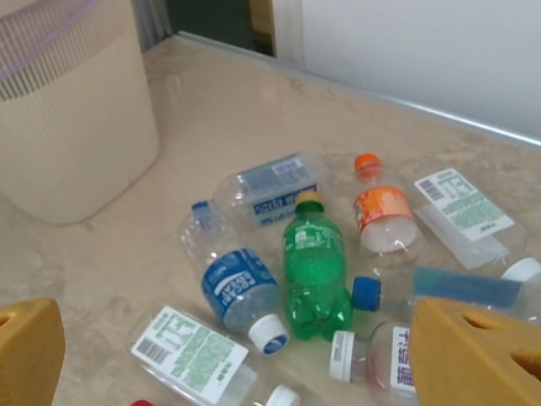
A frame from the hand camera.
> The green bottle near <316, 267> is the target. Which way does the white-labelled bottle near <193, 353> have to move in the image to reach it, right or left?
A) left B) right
B
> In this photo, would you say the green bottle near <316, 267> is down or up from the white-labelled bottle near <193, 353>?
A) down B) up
B
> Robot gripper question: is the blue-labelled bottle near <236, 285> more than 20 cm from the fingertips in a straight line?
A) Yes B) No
A
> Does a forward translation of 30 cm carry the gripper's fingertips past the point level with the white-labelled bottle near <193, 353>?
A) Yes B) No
A
